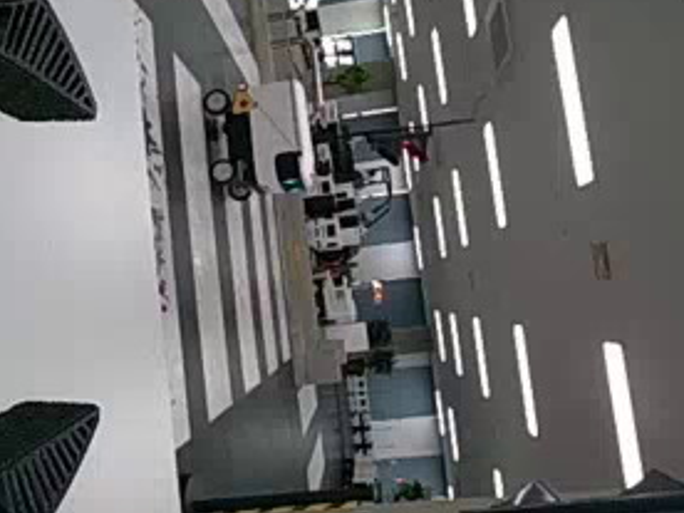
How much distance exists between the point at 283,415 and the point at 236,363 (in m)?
1.863

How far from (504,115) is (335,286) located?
14.735 ft

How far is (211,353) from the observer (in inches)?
127.96

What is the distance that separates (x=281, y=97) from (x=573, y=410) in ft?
12.232

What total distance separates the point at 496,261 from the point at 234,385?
4464mm

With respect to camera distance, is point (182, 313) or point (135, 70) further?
point (182, 313)

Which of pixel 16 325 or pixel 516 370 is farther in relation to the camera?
pixel 516 370

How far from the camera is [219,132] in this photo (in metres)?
4.171

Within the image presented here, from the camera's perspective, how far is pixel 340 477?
10811 mm

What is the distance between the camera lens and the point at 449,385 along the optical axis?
34.637 ft

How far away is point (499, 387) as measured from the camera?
7657 mm

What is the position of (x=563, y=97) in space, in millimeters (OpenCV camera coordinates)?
(1691, -1221, 4300)

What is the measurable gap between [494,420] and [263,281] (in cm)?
477.6

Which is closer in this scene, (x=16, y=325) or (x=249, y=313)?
(x=16, y=325)

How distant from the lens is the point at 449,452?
1073.6 centimetres

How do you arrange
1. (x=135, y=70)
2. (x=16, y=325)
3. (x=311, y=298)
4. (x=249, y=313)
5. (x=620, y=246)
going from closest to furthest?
(x=16, y=325)
(x=135, y=70)
(x=620, y=246)
(x=249, y=313)
(x=311, y=298)

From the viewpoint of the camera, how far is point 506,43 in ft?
17.878

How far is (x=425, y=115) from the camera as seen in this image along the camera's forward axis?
31.488 ft

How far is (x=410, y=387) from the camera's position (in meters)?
11.268

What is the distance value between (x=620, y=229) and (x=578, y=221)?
659mm

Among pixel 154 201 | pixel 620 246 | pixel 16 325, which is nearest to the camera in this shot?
pixel 16 325

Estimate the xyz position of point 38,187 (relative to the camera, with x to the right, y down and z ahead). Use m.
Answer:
(-0.235, -0.054, 0.396)

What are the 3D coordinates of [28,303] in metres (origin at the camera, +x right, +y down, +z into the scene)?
(-0.224, 0.034, 0.364)
